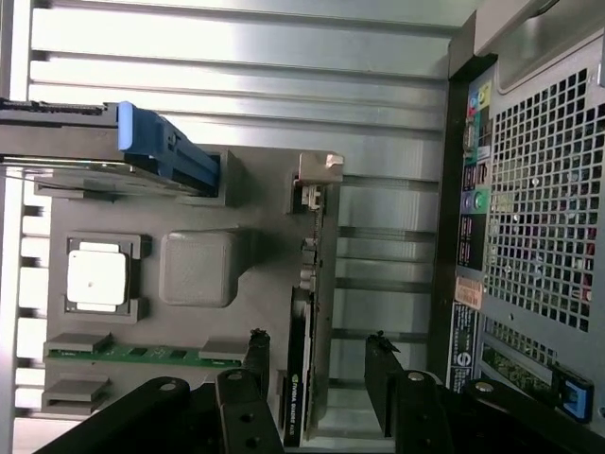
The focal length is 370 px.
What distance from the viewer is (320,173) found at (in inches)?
6.37

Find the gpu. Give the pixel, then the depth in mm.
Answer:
[304, 378], 209 mm

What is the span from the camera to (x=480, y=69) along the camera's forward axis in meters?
0.244

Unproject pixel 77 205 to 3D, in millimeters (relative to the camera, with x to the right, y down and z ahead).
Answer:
(-169, -19, 278)

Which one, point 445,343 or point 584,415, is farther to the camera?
point 445,343

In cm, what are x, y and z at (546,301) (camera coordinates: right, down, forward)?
(11.7, 3.3, 17.5)

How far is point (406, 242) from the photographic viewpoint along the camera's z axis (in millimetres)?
290

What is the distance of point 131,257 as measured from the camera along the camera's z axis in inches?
10.72

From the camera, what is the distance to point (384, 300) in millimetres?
291

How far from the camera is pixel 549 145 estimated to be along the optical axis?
18.0cm

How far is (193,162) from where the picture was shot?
0.633 feet

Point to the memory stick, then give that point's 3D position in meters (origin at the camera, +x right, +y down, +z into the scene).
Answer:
[133, 354], at (-0.121, 0.088, 0.266)

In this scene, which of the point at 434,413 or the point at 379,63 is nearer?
the point at 434,413

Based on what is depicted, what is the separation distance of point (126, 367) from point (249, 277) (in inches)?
4.58

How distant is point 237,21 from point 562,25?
0.215 metres

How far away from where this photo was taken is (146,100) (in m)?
0.287

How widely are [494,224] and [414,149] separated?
0.302 ft

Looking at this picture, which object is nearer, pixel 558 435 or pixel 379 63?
pixel 558 435

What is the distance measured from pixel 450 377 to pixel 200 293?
8.57 inches
